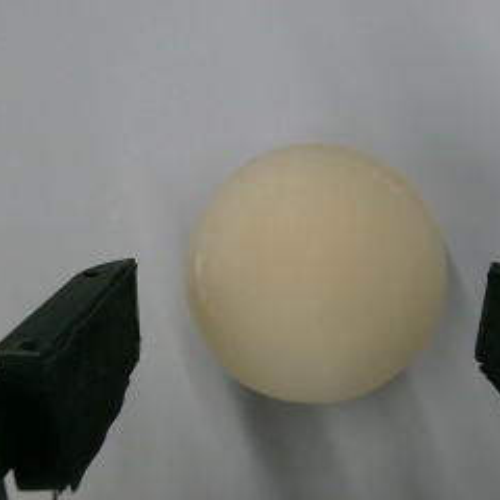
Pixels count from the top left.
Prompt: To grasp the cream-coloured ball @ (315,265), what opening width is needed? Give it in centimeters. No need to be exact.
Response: 6cm

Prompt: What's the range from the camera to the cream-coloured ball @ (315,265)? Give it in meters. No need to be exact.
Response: 0.11m

